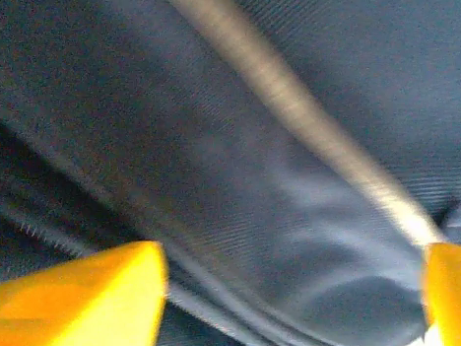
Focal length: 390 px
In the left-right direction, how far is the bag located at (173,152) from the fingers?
left 3.3 cm
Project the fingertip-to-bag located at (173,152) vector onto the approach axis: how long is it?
2.5 cm
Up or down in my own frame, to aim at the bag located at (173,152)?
up
